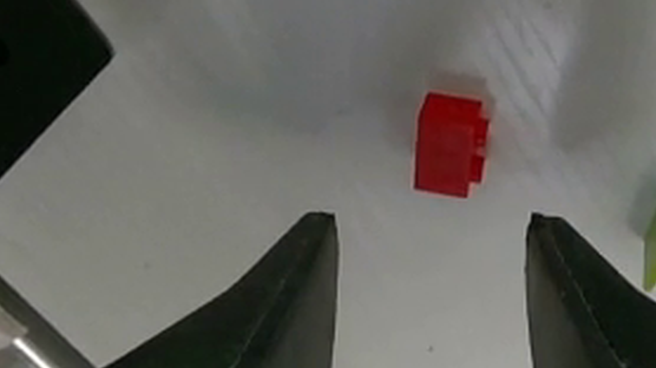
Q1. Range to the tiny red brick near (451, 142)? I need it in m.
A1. 0.155 m

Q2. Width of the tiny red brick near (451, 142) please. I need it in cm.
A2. 1.2 cm

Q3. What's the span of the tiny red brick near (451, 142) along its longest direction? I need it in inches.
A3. 0.7 in

